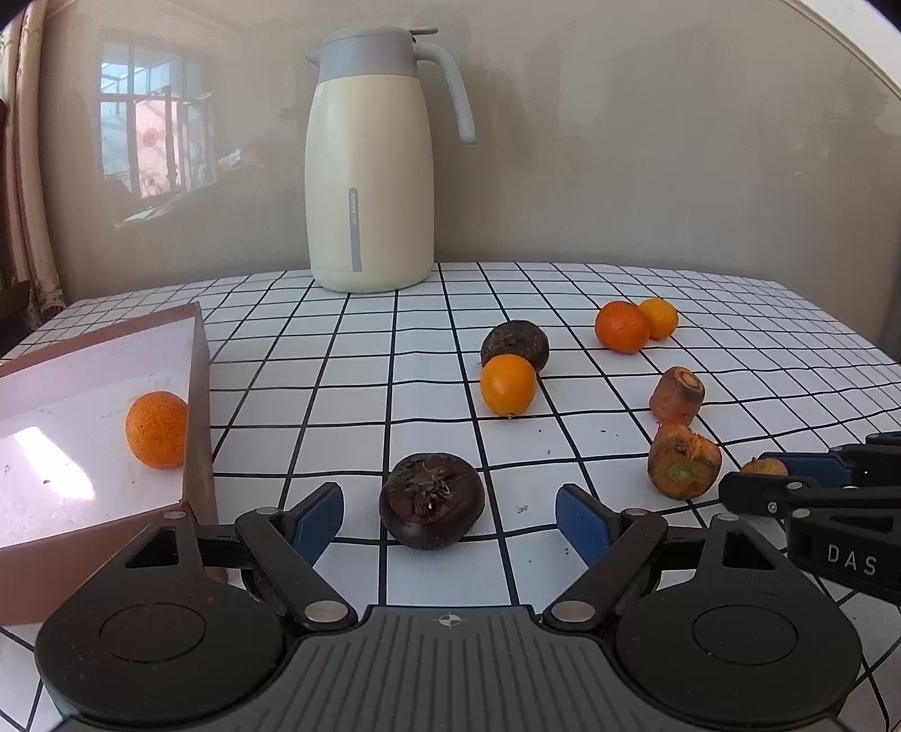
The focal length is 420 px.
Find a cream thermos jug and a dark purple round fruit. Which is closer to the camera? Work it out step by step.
Cream thermos jug: pixel (367, 169), depth ~ 33.8 cm
Dark purple round fruit: pixel (433, 494), depth ~ 15.0 cm
Comparison: 15.0 < 33.8
Closer: dark purple round fruit
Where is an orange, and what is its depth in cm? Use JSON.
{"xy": [157, 418], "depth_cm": 16.7}
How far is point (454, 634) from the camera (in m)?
0.056
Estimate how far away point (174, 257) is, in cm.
48.0
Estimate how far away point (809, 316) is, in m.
0.412
